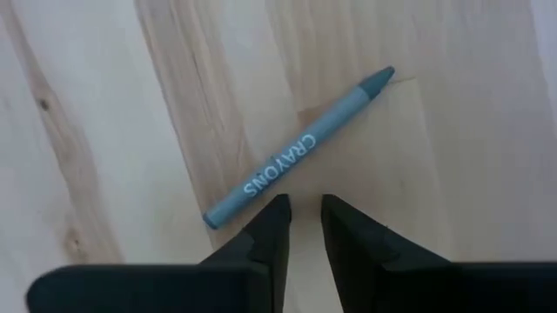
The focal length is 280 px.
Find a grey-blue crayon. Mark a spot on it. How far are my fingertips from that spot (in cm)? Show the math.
Where the fingertips would meet: at (306, 208), depth ≈ 11.0 cm
Grey-blue crayon: at (299, 149), depth ≈ 9.5 cm
Ahead = object depth − fingertip depth = 9.5 − 11.0 = -1.5 cm
Right of the fingertips ≈ -0.4 cm
Down from the fingertips ≈ -2.2 cm
Distance = √(ahead² + right² + down²) = √((-1.5)² + (-0.4)² + (-2.2)²) = 2.7 cm
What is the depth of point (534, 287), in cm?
3.5
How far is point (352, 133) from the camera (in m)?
0.100
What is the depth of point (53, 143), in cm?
10.2
